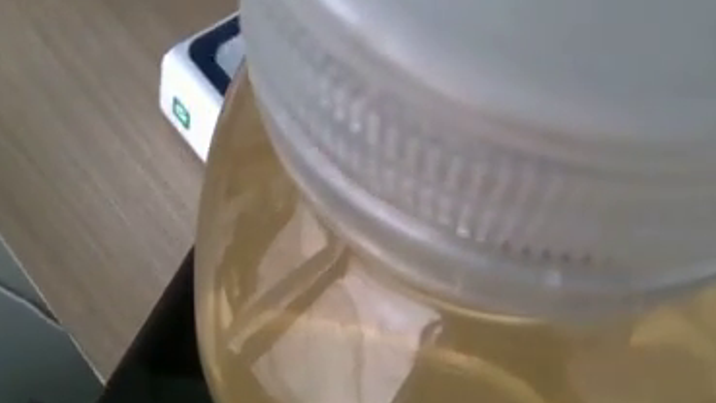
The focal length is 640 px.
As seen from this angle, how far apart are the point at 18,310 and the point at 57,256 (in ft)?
2.455

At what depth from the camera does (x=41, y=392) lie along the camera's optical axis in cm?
93.7

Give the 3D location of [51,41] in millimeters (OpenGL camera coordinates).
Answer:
(-200, 104, -419)

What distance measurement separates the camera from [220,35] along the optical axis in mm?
376

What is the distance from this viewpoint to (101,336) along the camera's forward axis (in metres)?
0.338

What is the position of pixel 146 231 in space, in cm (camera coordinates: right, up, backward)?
(-12.3, -1.8, -37.3)

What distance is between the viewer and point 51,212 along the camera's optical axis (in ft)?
1.195

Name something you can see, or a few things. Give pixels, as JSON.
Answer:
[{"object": "bottle", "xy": [497, 353]}]

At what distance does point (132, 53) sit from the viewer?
430mm

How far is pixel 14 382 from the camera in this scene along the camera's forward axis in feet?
3.064

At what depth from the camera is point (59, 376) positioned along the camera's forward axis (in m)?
0.962

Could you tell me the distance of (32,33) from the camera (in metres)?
0.417
